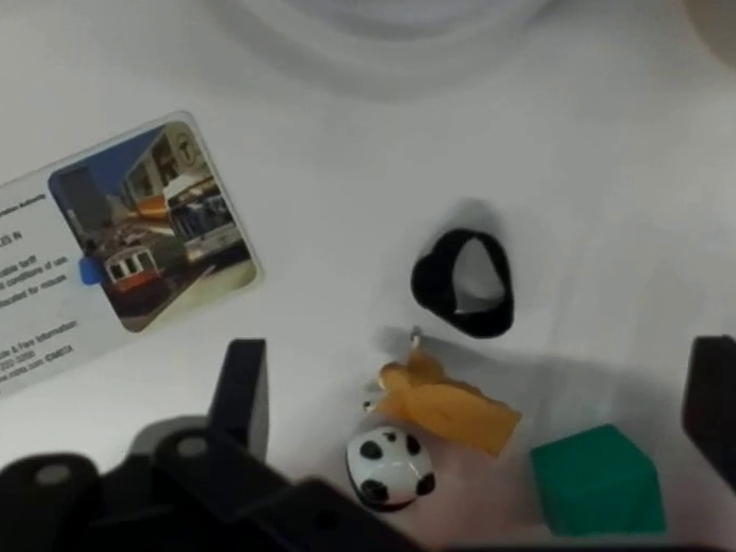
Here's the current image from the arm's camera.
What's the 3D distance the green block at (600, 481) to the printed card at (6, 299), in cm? 17.7 cm
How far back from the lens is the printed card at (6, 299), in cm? Looks like 21.7 cm.
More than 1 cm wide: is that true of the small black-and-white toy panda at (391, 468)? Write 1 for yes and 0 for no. 1
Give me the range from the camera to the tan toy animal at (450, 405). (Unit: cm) Approximately 22.8 cm.
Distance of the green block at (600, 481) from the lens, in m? Depth: 0.230 m.
